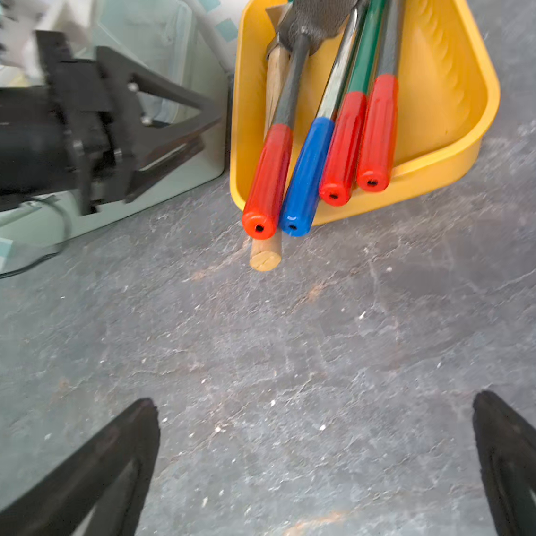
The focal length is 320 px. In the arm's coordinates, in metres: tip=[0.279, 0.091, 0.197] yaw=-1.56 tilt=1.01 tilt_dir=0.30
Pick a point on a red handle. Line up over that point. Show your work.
Red handle: pixel (268, 188)
Going straight down, the gripper lands at: (412, 424)
Error right in the picture: about -0.066 m
Error up in the picture: about 0.144 m
Picture right, in the arm's axes = (cos(yaw), sin(yaw)) = (cos(-1.56), sin(-1.56)) = (0.011, -1.000)
Picture up, in the arm's axes = (-sin(yaw), cos(yaw)) = (1.000, 0.011)
Move = error right * picture right + error up * picture up = -0.066 * (0.011, -1.000) + 0.144 * (1.000, 0.011) = (0.143, 0.068) m
Goal = tip + move = (0.279, 0.091) + (0.143, 0.068) = (0.422, 0.159) m
Distance to move = sqrt(0.143^2 + 0.068^2) = 0.158 m
Lined up to begin with (within 0.02 m)? 0.158 >= 0.02, so no
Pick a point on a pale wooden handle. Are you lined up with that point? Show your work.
Pale wooden handle: pixel (264, 249)
Going straight down, the gripper lands at: (412, 424)
Error right in the picture: about -0.074 m
Error up in the picture: about 0.105 m
Picture right, in the arm's axes = (cos(yaw), sin(yaw)) = (cos(-1.56), sin(-1.56)) = (0.011, -1.000)
Picture up, in the arm's axes = (-sin(yaw), cos(yaw)) = (1.000, 0.011)
Move = error right * picture right + error up * picture up = -0.074 * (0.011, -1.000) + 0.105 * (1.000, 0.011) = (0.104, 0.075) m
Goal = tip + move = (0.279, 0.091) + (0.104, 0.075) = (0.383, 0.166) m
Distance to move = sqrt(0.104^2 + 0.075^2) = 0.128 m
Lined up (within 0.02 m)? 0.128 >= 0.02, so no
